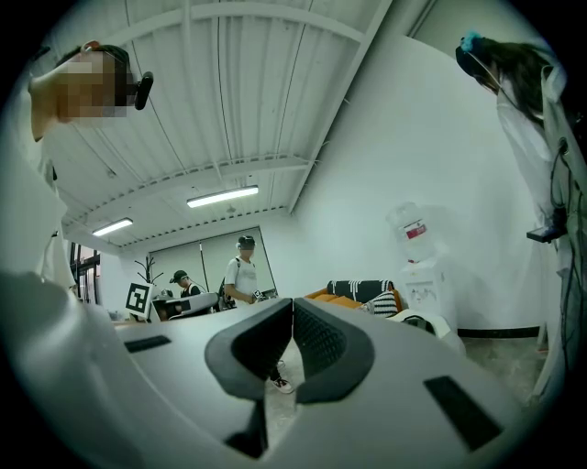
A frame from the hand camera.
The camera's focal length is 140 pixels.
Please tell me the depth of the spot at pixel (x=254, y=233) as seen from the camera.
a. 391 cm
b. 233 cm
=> a
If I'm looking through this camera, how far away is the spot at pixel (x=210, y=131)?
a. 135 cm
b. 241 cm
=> a
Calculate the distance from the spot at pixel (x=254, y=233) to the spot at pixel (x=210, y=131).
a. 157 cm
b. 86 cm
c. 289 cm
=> c
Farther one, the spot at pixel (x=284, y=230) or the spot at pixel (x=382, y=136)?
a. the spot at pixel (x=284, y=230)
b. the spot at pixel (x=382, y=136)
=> a
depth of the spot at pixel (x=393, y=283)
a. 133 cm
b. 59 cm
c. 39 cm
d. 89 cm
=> a
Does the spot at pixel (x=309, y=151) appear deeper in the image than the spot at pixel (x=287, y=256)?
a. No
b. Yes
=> a
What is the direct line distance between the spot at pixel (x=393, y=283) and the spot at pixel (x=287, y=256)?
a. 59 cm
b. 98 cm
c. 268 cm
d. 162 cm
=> c
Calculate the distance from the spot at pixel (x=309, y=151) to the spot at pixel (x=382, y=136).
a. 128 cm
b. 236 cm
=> a
